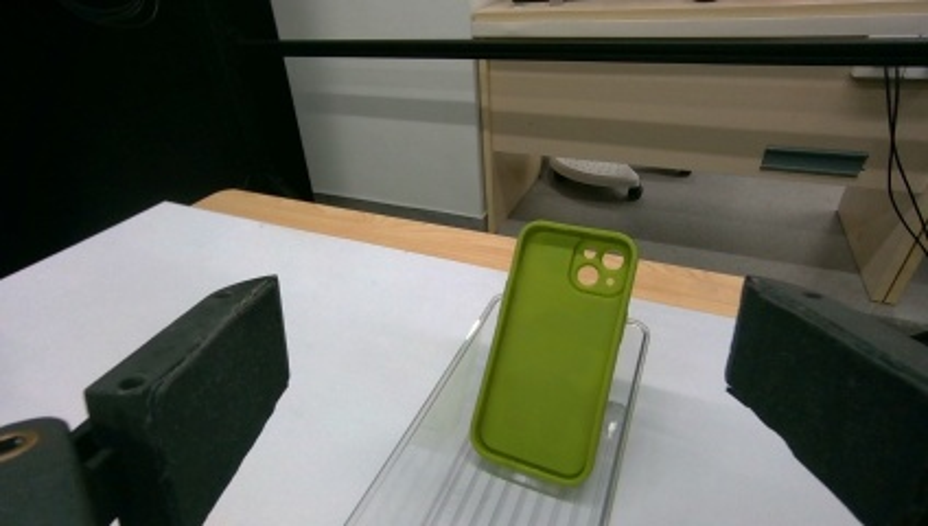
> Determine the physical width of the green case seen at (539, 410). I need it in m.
~0.073 meters.
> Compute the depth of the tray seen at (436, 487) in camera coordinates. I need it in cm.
~28.2 centimeters.
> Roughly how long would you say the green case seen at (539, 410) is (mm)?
~151 millimeters.
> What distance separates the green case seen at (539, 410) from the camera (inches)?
~11.3 inches.
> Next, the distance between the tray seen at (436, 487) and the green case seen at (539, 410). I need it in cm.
~7.6 centimeters.
